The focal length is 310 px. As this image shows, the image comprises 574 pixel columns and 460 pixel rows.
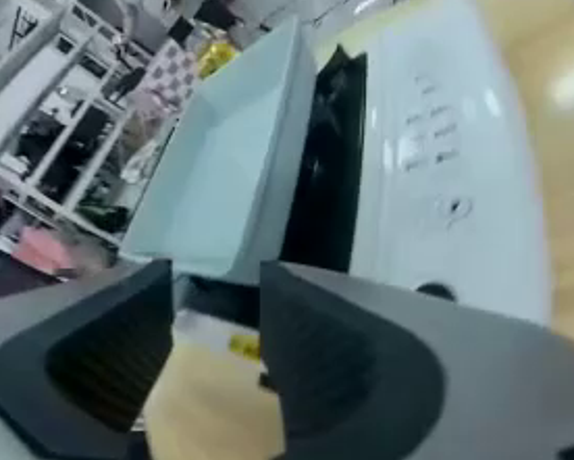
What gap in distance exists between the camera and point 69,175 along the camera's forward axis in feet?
8.80

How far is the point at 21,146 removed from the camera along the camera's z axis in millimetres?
2542

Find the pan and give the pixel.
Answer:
(233, 148)

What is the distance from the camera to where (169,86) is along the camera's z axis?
1705 millimetres

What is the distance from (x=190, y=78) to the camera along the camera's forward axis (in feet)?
5.88

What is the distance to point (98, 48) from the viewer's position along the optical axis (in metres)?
2.74

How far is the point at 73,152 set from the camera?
271.6 cm
